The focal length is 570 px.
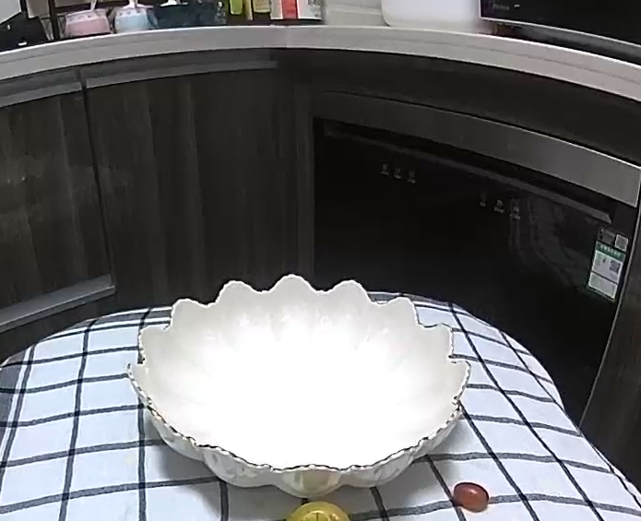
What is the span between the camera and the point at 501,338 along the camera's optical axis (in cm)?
64.0

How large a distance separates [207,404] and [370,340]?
17.6 centimetres

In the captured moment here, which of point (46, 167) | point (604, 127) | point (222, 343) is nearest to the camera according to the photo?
point (222, 343)

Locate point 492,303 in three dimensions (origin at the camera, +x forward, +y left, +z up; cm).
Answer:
(83.1, -26.2, -5.2)

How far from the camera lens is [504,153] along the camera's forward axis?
2.451 feet

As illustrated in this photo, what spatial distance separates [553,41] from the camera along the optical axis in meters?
0.851

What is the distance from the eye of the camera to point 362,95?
91.6 cm

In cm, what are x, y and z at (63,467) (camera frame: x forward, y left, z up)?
(39.8, 20.5, -16.3)

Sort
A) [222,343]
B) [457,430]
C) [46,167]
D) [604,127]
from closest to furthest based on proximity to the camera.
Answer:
1. [457,430]
2. [222,343]
3. [604,127]
4. [46,167]

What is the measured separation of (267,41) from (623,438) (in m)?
0.809

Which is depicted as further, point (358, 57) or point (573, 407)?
point (358, 57)

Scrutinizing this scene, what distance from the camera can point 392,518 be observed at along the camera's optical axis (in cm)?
38.3

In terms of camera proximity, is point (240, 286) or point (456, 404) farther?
point (240, 286)

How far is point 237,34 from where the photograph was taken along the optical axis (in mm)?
887

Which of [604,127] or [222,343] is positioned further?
[604,127]

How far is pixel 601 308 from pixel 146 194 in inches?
27.23

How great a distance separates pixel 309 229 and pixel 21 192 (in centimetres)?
54.6

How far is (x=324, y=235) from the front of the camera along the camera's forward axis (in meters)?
1.084

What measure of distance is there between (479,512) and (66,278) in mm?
695

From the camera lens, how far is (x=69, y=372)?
1.715ft

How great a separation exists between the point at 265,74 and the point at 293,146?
0.497 feet

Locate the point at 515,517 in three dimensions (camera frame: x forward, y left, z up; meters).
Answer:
(0.386, -0.159, -0.180)

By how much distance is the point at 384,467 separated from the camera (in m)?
0.358
